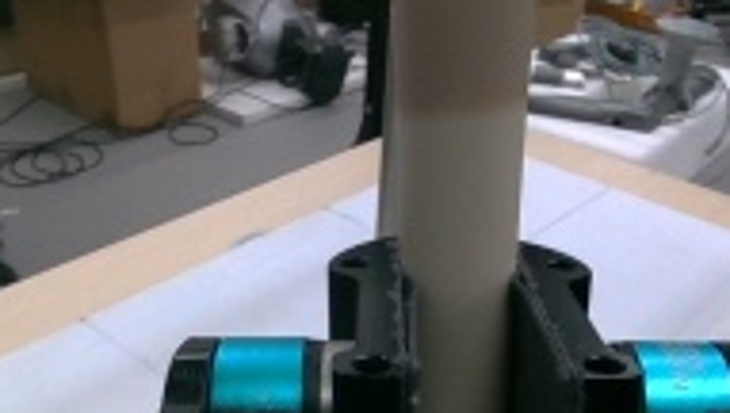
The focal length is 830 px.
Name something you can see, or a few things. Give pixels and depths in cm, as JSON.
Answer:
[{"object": "pale handle", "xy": [449, 196], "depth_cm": 8.5}]

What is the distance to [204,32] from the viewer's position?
2.662 meters

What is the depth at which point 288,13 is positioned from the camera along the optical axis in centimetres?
267.3

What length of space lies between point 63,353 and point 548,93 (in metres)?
1.900

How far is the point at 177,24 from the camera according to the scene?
92.85 inches

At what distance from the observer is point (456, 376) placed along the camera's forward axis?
0.089 metres

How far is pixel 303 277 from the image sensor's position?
53.0 centimetres

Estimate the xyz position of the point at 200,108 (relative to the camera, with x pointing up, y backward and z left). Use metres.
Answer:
(0.291, -2.531, 0.496)

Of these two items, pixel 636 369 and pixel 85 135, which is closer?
pixel 636 369

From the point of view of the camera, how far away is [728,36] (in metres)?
3.625

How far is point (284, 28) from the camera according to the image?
2650 mm

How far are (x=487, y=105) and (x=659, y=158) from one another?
81.91 inches

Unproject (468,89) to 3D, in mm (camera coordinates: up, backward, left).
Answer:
(11, -81, -10)

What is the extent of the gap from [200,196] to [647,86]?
4.096 ft

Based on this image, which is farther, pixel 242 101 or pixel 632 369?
pixel 242 101

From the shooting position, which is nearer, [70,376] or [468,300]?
[468,300]

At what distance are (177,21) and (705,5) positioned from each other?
245.4 centimetres

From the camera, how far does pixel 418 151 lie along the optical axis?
0.085 metres
